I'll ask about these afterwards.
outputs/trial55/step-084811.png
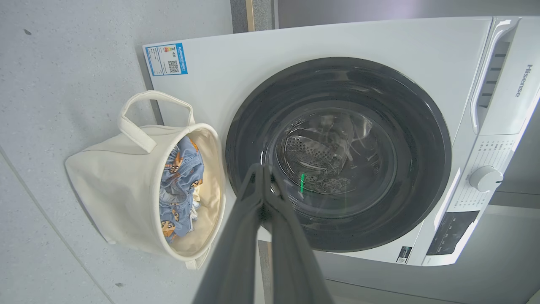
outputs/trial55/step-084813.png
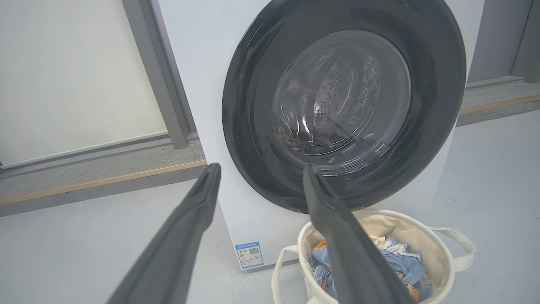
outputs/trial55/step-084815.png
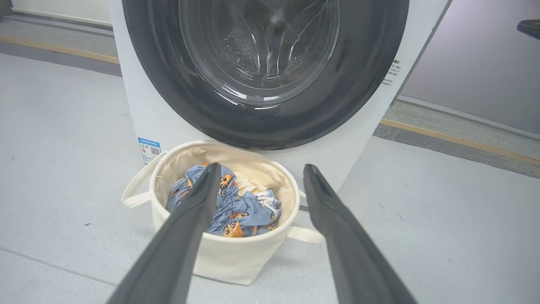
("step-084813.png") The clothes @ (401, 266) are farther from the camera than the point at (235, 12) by 105 millimetres.
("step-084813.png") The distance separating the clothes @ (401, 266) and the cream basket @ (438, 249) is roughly 82 millimetres.
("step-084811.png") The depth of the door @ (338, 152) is 509 millimetres.
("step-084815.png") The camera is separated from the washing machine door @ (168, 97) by 439 millimetres.
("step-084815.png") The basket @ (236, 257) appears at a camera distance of 382 millimetres.
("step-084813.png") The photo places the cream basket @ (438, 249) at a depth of 410 millimetres.
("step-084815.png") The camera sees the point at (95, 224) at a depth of 492 millimetres.
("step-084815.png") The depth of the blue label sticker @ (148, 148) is 580 millimetres.
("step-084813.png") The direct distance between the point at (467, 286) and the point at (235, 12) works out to 821 millimetres.
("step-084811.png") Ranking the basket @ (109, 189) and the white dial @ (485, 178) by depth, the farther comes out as the white dial.
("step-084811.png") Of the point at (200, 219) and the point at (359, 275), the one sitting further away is the point at (359, 275).
